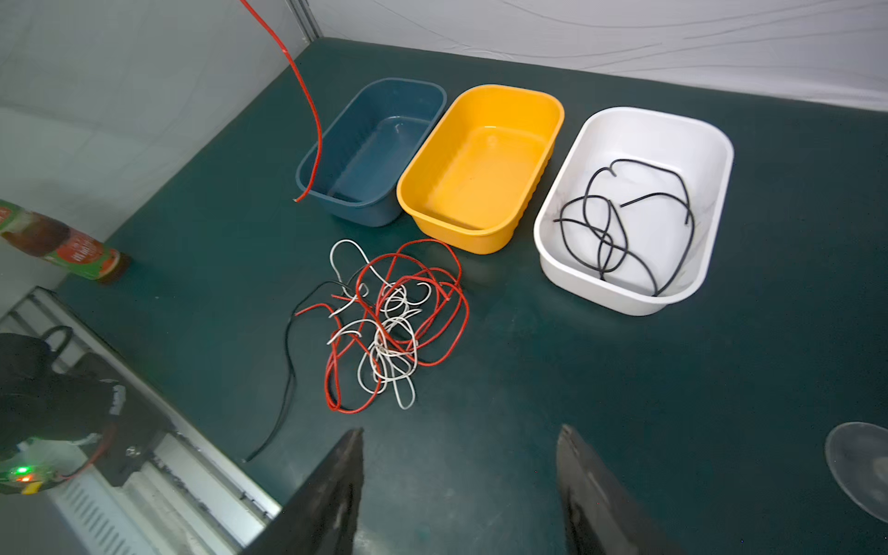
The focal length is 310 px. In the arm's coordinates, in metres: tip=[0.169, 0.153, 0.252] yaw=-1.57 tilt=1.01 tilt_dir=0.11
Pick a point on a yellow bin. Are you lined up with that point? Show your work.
Yellow bin: pixel (470, 178)
Where the gripper would land if it went straight down: (498, 458)
Offset right in the picture ≈ -0.019 m
Offset up in the picture ≈ 0.346 m
Picture right, in the arm's axes = (cos(yaw), sin(yaw)) = (cos(-1.57), sin(-1.57)) = (0.001, -1.000)
Picture up, in the arm's axes = (-sin(yaw), cos(yaw)) = (1.000, 0.001)
Move = offset right × picture right + offset up × picture up = -0.019 × (0.001, -1.000) + 0.346 × (1.000, 0.001) = (0.346, 0.019) m
Target = tip + move = (0.169, 0.153) + (0.346, 0.019) = (0.515, 0.172) m
Distance to move = √(0.346² + 0.019²) = 0.347 m
Lined up (within 0.02 m)? 0.347 ≥ 0.02, so no
